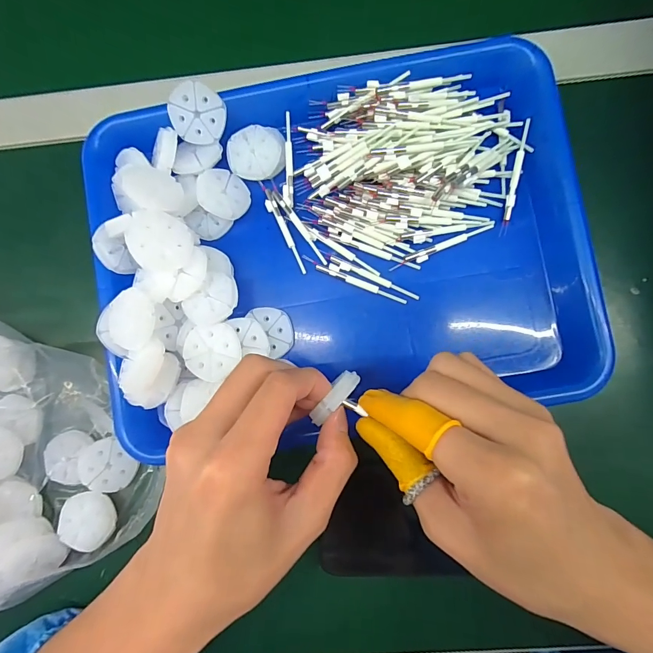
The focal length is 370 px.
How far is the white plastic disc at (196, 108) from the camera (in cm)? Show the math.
Opposite edges: (196, 81), (196, 145)
Real size ≈ 4.4 cm
Size in pixels = 145 - 81 = 64 px
Depth = focal length * real size / size in pixels = 370 * 4.4 / 64 = 25.4 cm
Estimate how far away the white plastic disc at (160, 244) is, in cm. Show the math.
Opposite edges: (124, 241), (197, 241)
Real size ≈ 4.5 cm
Size in pixels = 197 - 124 = 73 px
Depth = focal length * real size / size in pixels = 370 * 4.5 / 73 = 22.8 cm
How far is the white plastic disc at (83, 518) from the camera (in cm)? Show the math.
Opposite edges: (88, 490), (88, 553)
Real size ≈ 4.4 cm
Size in pixels = 553 - 490 = 63 px
Depth = focal length * real size / size in pixels = 370 * 4.4 / 63 = 25.8 cm
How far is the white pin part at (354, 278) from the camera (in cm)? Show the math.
Opposite edges: (307, 257), (410, 299)
Real size ≈ 8.1 cm
Size in pixels = sqrt((410 - 307)^2 + (299 - 257)^2) = 111 px
Depth = focal length * real size / size in pixels = 370 * 8.1 / 111 = 27.0 cm
